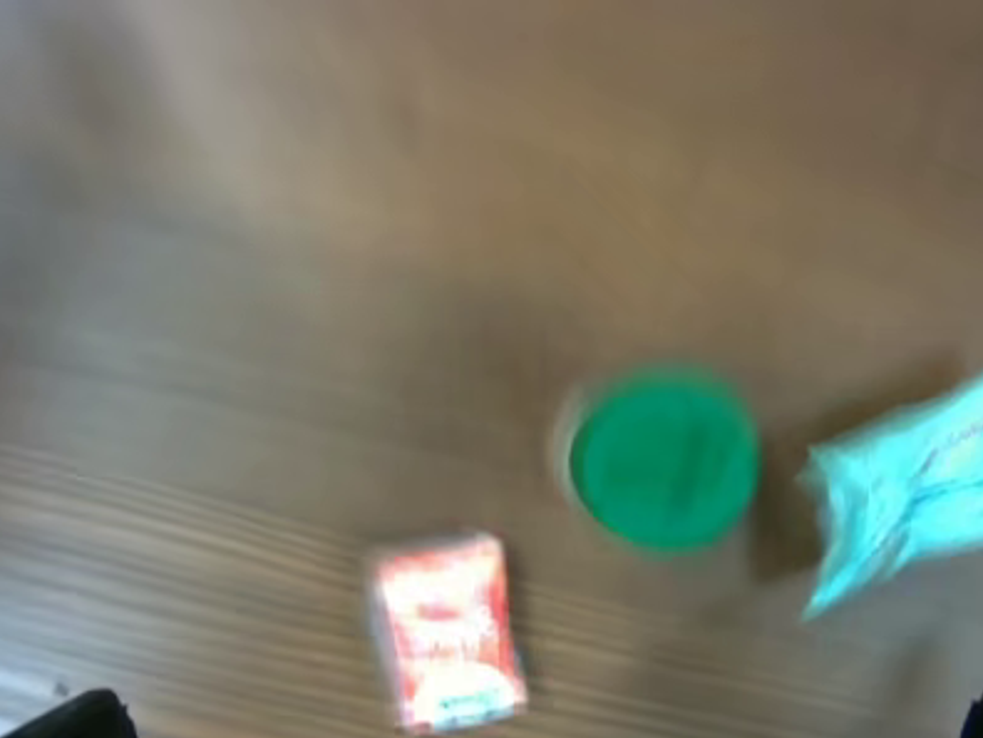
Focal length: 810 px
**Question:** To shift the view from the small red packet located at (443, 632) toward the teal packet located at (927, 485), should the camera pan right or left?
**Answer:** Right.

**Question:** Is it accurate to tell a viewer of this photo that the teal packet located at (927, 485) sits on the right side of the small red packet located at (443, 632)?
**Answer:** Yes.

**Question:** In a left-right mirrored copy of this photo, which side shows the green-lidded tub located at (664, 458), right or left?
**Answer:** Left.

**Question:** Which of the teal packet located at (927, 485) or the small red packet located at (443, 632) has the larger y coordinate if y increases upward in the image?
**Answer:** The teal packet.

